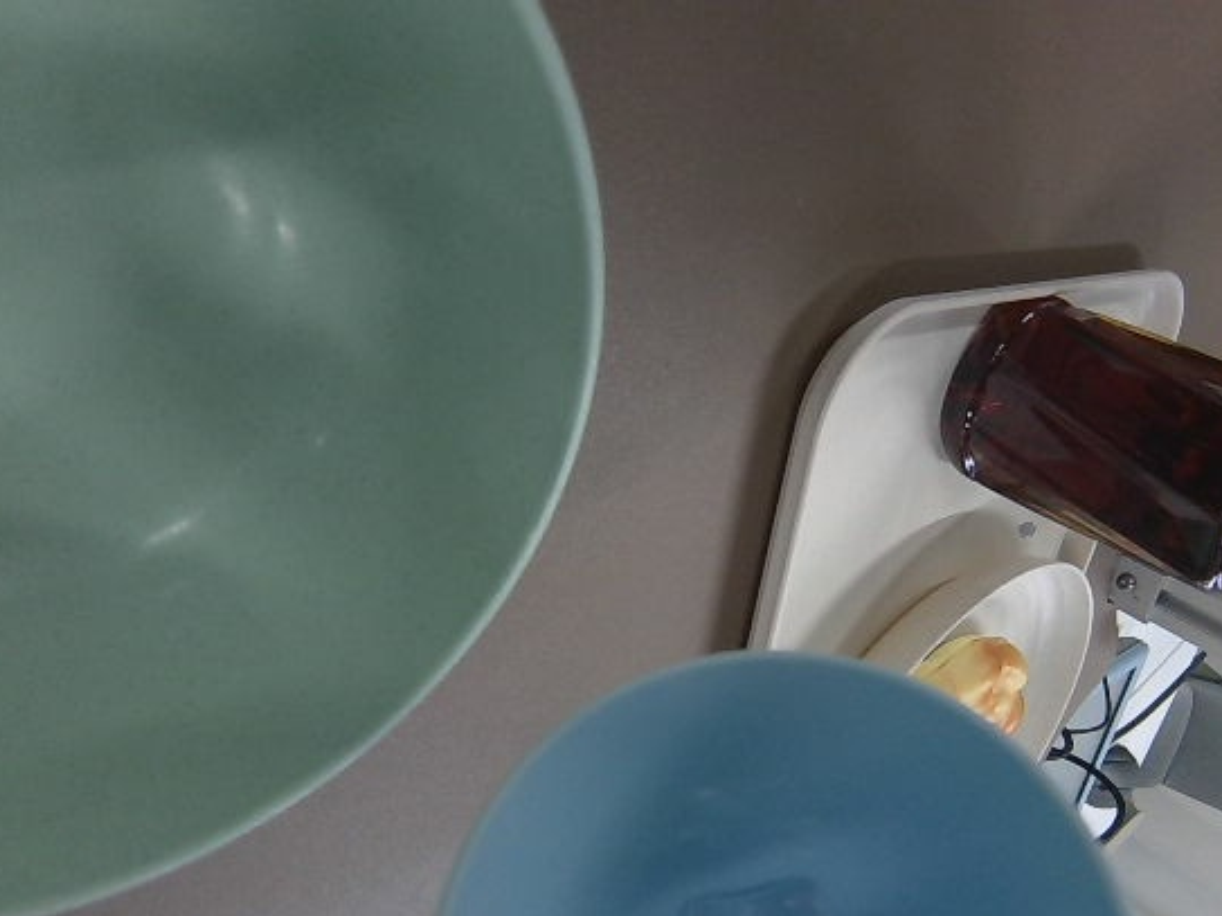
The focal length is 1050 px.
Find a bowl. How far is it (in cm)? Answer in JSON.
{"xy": [741, 770], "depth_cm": 15.7}
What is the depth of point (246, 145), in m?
0.15
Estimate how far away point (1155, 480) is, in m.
0.29
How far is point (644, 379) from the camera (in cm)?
24.0
